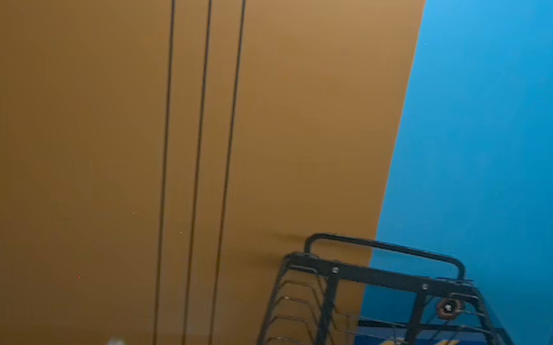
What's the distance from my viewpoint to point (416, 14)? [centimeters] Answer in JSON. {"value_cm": 46.9}
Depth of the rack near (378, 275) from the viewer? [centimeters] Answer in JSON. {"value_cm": 45.2}
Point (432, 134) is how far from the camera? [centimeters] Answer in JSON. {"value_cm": 52.7}
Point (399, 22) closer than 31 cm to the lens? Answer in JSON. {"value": false}
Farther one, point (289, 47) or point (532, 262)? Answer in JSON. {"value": "point (532, 262)"}
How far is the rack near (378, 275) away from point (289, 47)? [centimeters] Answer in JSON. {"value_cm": 25.4}
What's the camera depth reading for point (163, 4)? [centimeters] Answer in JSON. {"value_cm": 47.4}
